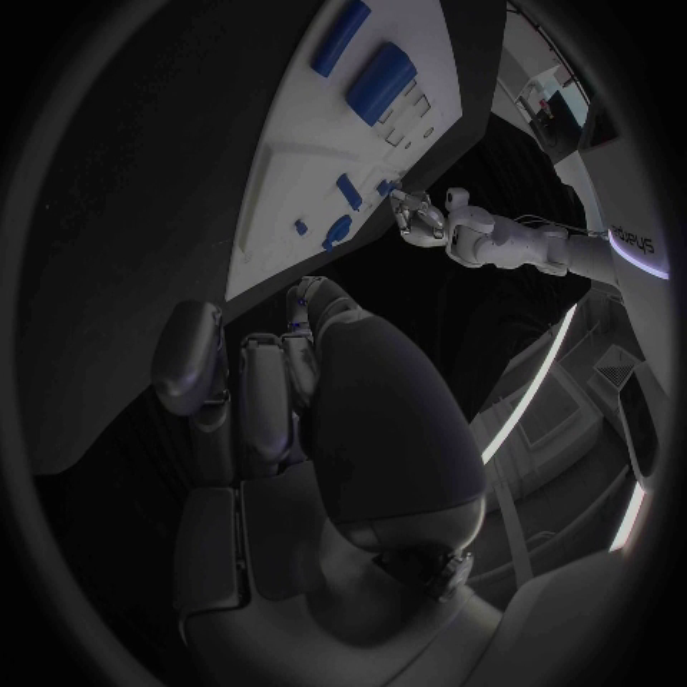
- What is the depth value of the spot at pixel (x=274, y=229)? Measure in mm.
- The z-distance from the camera to the spot at pixel (x=274, y=229) is 194 mm.
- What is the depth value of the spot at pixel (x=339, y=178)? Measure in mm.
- The z-distance from the camera to the spot at pixel (x=339, y=178) is 201 mm.
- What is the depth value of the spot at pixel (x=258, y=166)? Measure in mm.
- The z-distance from the camera to the spot at pixel (x=258, y=166) is 121 mm.
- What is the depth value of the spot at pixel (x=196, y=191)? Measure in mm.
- The z-distance from the camera to the spot at pixel (x=196, y=191) is 101 mm.
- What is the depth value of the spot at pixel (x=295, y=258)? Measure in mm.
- The z-distance from the camera to the spot at pixel (x=295, y=258) is 341 mm.
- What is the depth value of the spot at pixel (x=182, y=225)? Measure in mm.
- The z-distance from the camera to the spot at pixel (x=182, y=225) is 112 mm.
